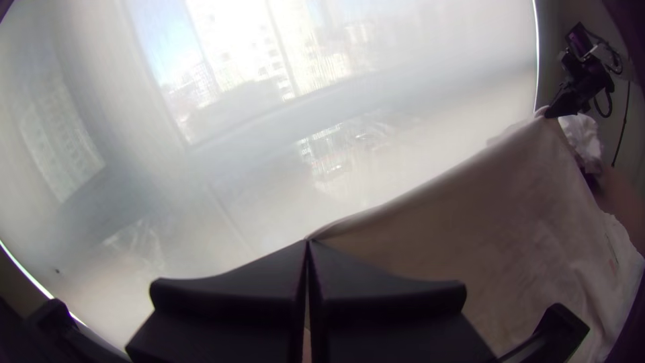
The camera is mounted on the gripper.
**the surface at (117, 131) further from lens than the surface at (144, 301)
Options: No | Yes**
No

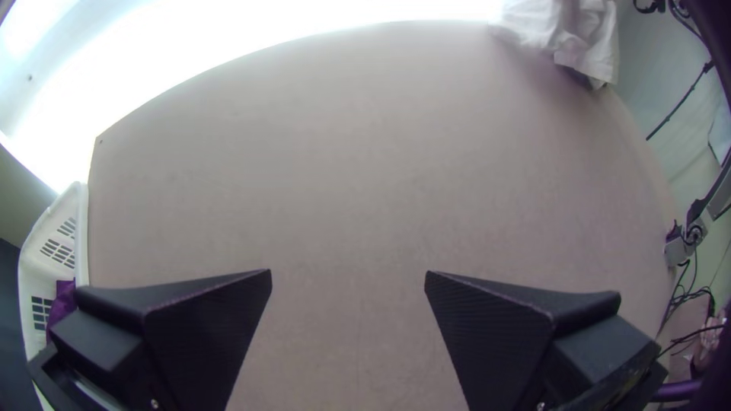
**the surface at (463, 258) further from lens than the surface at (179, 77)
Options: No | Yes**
No

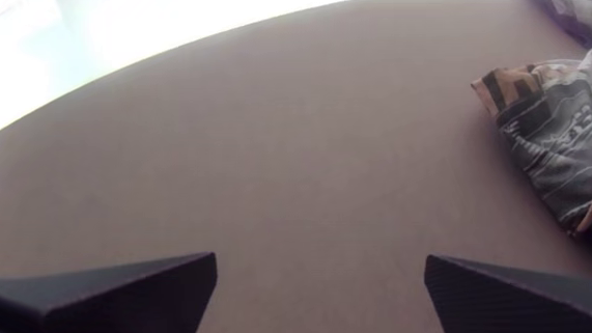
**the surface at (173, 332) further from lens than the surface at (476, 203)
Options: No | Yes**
No

